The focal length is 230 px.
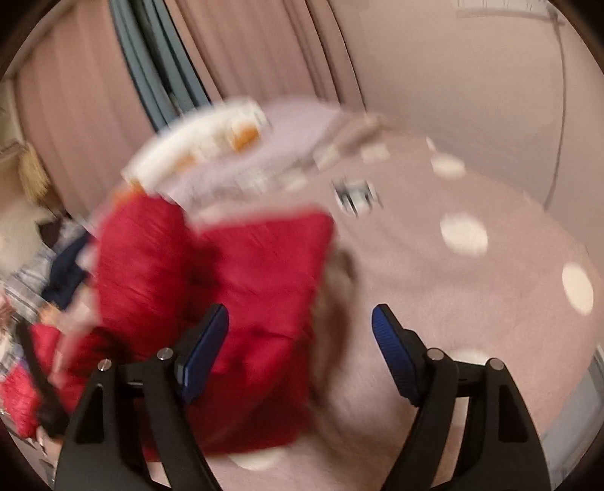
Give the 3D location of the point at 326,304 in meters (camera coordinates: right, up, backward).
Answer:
(0.025, -0.061, -0.239)

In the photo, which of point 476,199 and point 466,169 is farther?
point 466,169

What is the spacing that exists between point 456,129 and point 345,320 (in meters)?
0.853

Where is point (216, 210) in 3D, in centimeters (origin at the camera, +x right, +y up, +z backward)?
(-19.3, 8.0, -49.3)

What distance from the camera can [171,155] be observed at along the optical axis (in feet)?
2.043

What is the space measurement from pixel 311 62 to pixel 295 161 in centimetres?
94.9

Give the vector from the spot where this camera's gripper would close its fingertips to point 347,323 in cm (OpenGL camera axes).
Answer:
(4.2, -3.8, -8.7)

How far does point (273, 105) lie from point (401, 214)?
0.987 meters

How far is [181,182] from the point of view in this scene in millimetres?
541

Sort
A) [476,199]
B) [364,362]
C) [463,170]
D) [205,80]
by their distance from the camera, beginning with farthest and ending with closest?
[205,80] > [463,170] > [476,199] > [364,362]

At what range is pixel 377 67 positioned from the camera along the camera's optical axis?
861 millimetres

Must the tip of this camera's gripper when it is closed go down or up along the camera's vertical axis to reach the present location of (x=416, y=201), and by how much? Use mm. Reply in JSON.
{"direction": "up", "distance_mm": 103}

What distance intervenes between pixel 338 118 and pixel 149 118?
111.2 cm

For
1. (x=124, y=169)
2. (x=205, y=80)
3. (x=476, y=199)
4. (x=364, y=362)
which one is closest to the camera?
(x=364, y=362)

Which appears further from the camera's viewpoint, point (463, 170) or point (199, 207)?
point (199, 207)

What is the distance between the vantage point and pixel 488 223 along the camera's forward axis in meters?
0.232

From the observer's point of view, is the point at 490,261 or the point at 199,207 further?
the point at 199,207

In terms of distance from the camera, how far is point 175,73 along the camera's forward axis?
0.839m

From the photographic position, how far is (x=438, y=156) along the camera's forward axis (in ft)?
1.245

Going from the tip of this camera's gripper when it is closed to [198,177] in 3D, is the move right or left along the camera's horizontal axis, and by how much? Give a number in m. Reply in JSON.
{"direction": "left", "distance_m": 0.275}

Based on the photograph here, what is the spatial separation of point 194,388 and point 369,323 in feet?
0.580

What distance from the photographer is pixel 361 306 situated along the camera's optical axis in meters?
0.224

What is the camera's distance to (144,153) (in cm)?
64.0

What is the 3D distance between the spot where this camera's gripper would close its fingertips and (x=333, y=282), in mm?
134

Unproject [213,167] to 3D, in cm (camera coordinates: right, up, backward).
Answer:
(-24.6, 21.8, -58.3)

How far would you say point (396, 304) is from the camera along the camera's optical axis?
21.2cm
